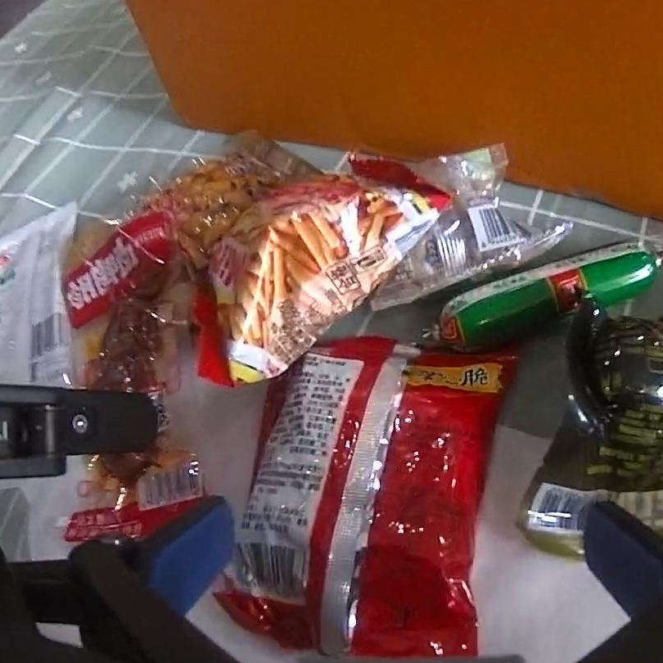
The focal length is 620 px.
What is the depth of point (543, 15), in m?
0.177
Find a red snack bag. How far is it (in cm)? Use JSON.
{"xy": [354, 554], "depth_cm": 16.0}
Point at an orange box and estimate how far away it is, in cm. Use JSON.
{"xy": [599, 7], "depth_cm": 16.6}
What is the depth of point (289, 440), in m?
0.183
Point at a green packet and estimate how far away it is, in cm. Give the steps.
Location: (503, 310)
Edges: (538, 267), (556, 318)
Size in pixels = √((556 - 538)² + (318 - 267)²) = 54 px
True size ≈ 1.8 cm
Distance from the camera = focal length × true size / size in pixels = 620 × 1.8 / 54 = 20.7 cm
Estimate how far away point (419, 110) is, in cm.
23.7
